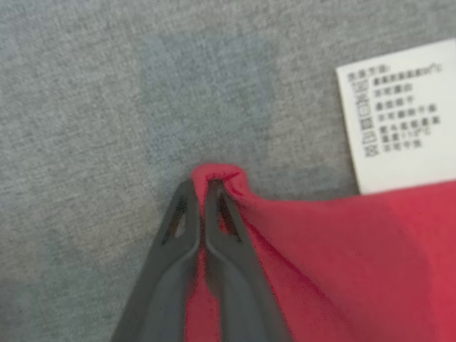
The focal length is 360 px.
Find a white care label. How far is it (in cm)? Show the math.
Position in the image: (401, 86)
Edges: (396, 52), (419, 184)
Size in the image = √((419 − 396)² + (184 − 52)²) = 134 px
True size ≈ 3.2 cm
Depth = focal length × true size ÷ size in the image = 360 × 3.2 ÷ 134 = 8.6 cm
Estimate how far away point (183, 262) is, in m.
0.072
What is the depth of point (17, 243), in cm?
10.1
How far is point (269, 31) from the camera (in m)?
0.084
